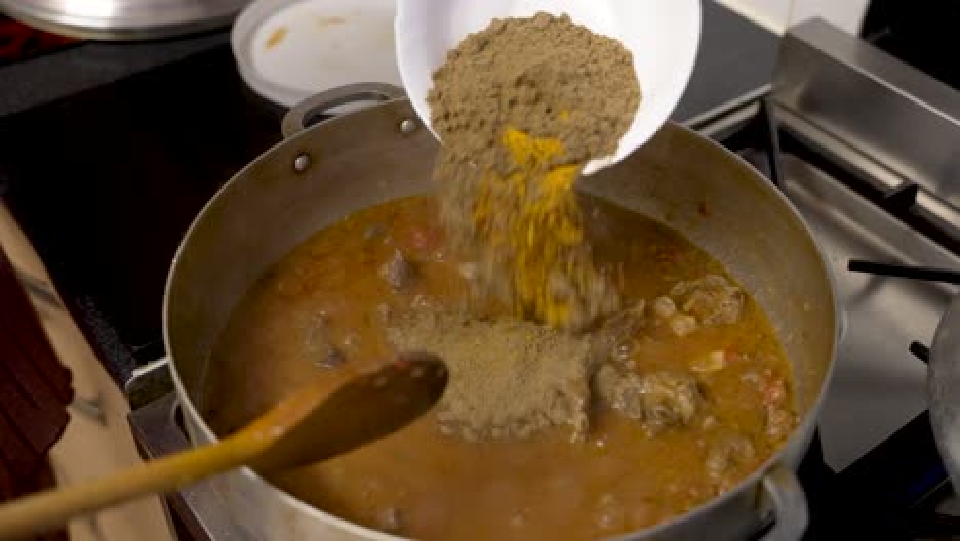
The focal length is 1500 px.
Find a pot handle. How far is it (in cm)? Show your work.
Pixel: (335, 99)
Edge pixels: (282, 126), (396, 87)
Size in the image = sqrt((396 - 282)**2 + (126 - 87)**2) = 120 px
True size ~ 6.9 cm
Distance from the camera = focal length * true size / size in the image = 1500 * 6.9 / 120 = 86.2 cm
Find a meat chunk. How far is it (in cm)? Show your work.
Pixel: (649, 396)
Edge pixels: (593, 384), (698, 406)
Size in the image = sqrt((698 - 593)**2 + (406 - 384)**2) = 107 px
True size ~ 5.5 cm
Distance from the camera = focal length * true size / size in the image = 1500 * 5.5 / 107 = 77.1 cm
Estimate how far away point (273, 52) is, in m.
1.020
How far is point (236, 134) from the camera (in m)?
0.961
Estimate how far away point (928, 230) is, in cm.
87.2
